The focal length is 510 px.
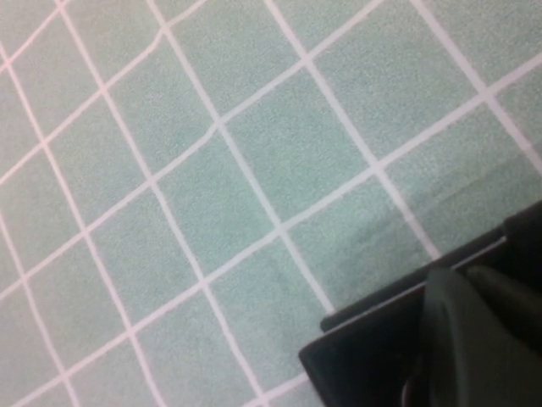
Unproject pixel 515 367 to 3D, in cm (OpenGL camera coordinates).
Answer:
(3.6, -2.2, -7.5)

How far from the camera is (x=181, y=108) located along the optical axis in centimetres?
20.4

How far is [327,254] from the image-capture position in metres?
0.176

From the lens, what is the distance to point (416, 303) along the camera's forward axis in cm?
13.0

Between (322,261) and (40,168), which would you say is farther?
(40,168)

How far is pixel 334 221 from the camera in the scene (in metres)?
0.176

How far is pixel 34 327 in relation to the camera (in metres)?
0.227

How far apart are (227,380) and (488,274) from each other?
110 mm

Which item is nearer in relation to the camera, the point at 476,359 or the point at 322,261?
the point at 476,359

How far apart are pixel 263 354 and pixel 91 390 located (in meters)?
0.081

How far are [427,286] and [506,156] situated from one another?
62mm

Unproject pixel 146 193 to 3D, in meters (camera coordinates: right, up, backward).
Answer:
(-0.049, 0.008, -0.208)

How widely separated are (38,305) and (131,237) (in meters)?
0.057

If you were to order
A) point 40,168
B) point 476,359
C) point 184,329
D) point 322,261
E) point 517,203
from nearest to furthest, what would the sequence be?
point 476,359
point 517,203
point 322,261
point 184,329
point 40,168

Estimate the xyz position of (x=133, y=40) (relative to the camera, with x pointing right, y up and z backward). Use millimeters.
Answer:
(-57, 73, -216)

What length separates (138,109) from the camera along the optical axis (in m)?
0.213

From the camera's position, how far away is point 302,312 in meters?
0.178

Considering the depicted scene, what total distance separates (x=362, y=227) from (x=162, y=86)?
3.94 inches

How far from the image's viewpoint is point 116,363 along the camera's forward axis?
209 mm

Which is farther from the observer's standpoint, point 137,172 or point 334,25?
point 137,172

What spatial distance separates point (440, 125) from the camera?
16.4 cm

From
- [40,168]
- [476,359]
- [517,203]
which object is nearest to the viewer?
[476,359]

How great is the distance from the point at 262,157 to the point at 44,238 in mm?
109
